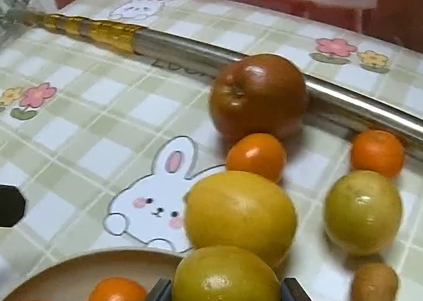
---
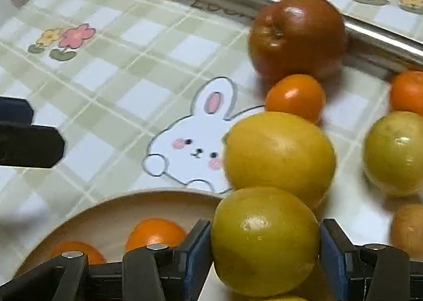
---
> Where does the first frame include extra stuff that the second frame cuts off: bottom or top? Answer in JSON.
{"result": "top"}
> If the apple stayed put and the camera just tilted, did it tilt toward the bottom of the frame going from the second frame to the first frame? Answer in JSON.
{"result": "no"}
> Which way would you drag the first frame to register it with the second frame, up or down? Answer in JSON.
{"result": "up"}
